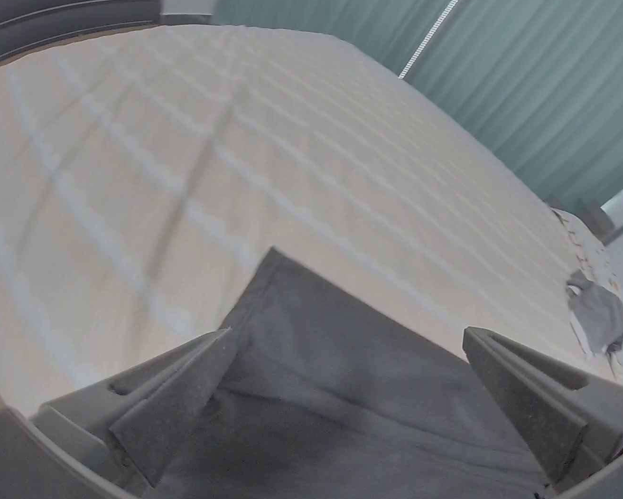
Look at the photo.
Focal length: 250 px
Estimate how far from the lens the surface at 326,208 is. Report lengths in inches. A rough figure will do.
Its depth is about 11 inches.
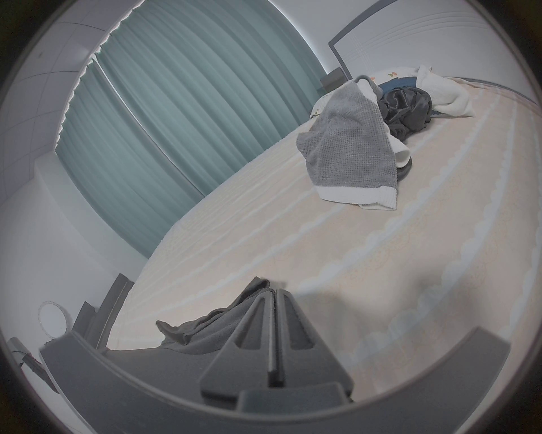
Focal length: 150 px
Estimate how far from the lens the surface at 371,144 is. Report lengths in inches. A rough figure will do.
Its depth is about 6 inches.
